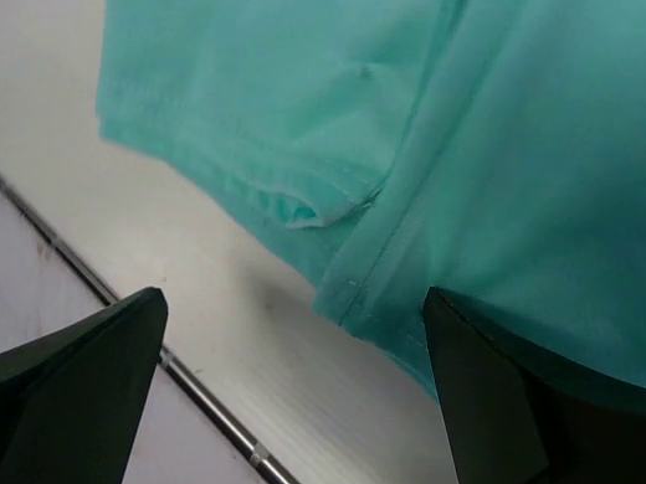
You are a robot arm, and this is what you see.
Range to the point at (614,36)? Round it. 10 cm
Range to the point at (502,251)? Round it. 13 cm
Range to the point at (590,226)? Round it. 12 cm
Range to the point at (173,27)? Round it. 17 cm
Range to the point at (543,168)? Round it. 12 cm
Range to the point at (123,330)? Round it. 12 cm
